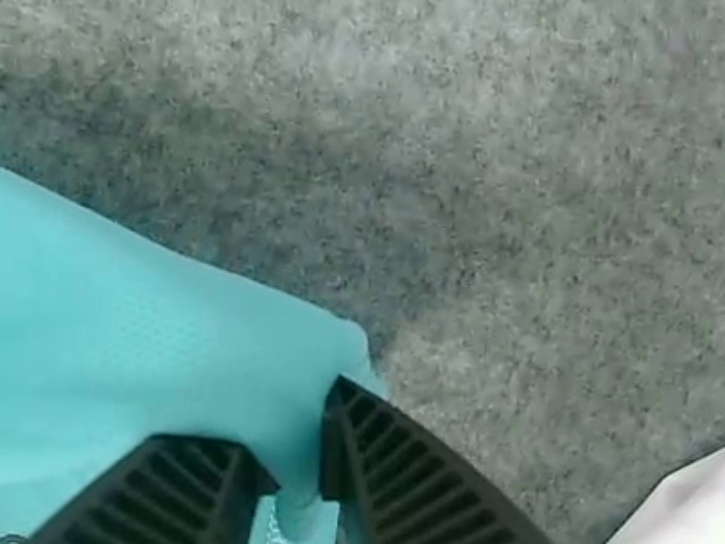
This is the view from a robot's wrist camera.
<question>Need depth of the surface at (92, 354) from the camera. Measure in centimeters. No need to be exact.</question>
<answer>12 centimeters</answer>
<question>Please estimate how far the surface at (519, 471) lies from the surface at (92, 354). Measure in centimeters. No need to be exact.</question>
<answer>16 centimeters</answer>
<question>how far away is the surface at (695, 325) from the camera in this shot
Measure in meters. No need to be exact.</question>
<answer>0.25 meters</answer>
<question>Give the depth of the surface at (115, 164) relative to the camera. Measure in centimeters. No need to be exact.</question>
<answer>22 centimeters</answer>
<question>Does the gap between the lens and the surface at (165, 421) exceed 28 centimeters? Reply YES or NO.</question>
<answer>NO</answer>
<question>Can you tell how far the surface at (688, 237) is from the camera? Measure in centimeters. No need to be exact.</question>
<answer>25 centimeters</answer>
